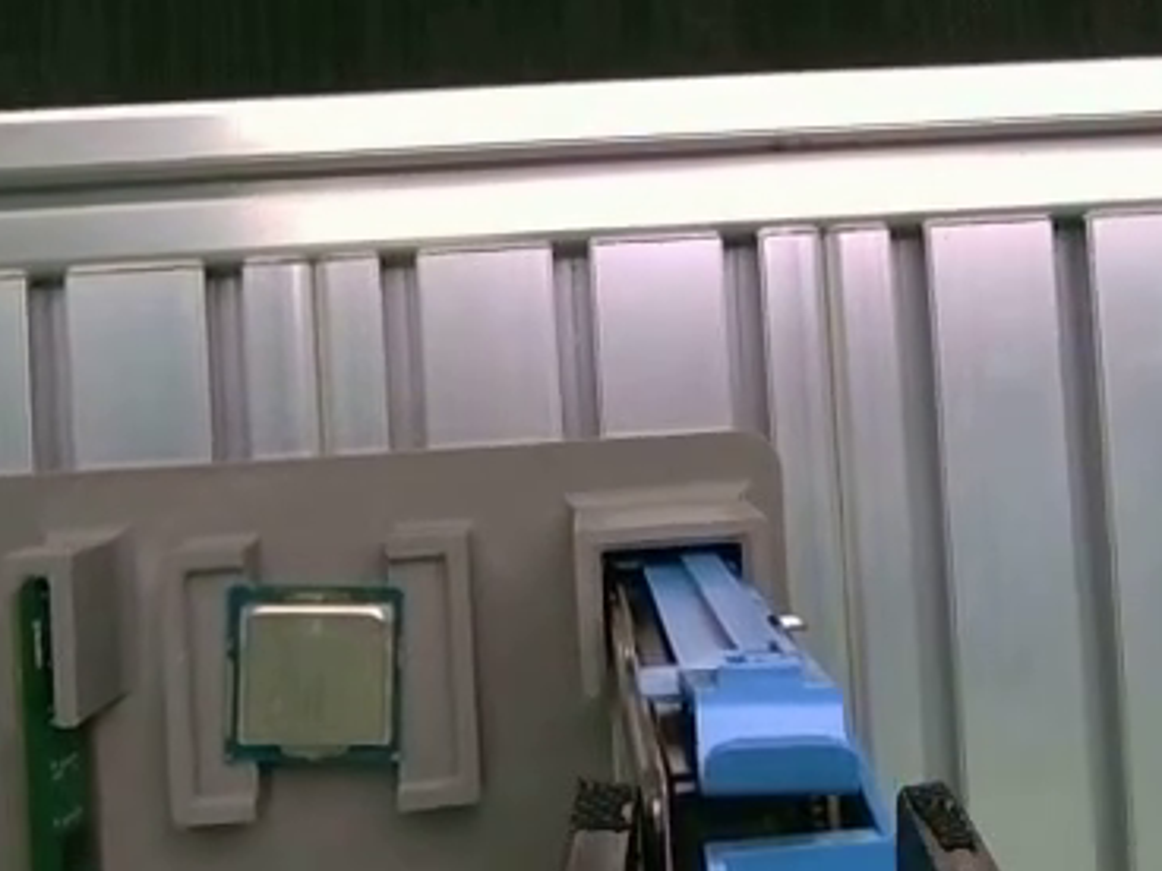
gripper aperture needed for the CPU chip at (311, 673)?
(a) 3.5 cm (b) 2.4 cm
(a) 3.5 cm

Checking: how far is the CPU chip at (311, 673) from the disk at (737, 749)?
(a) 35.5 cm (b) 23.3 cm (c) 15.3 cm (d) 10.0 cm
(c) 15.3 cm

Checking: how far is the disk at (737, 749) from my camera right now?
(a) 4.7 cm (b) 6.7 cm (c) 9.7 cm (d) 14.0 cm
(d) 14.0 cm

what depth is the CPU chip at (311, 673) at
(a) 26.3 cm (b) 16.4 cm
(a) 26.3 cm

